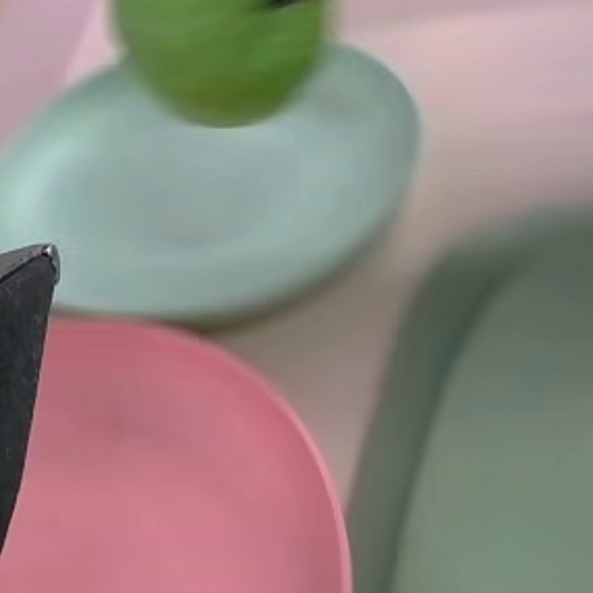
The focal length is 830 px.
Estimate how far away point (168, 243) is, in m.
0.343
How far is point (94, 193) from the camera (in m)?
0.377
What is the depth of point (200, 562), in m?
0.232
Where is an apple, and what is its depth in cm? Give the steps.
Pixel: (220, 54)
Endpoints: (113, 4), (326, 4)
Size in the image = 326 − 113 = 213 px
True size ≈ 6.0 cm
Distance = focal length × true size ÷ size in the image = 830 × 6.0 ÷ 213 = 23.4 cm
